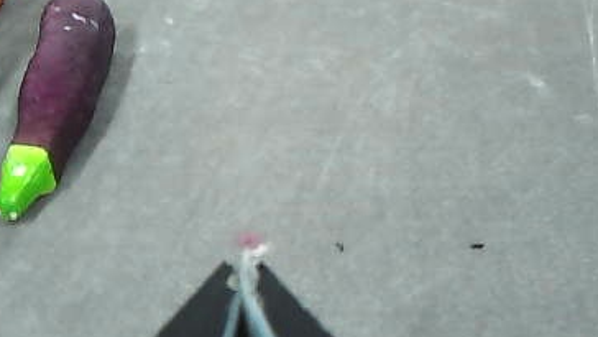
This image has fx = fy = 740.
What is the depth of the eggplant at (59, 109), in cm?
34.5
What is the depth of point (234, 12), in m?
0.455
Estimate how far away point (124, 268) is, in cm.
29.2
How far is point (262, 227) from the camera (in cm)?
30.4
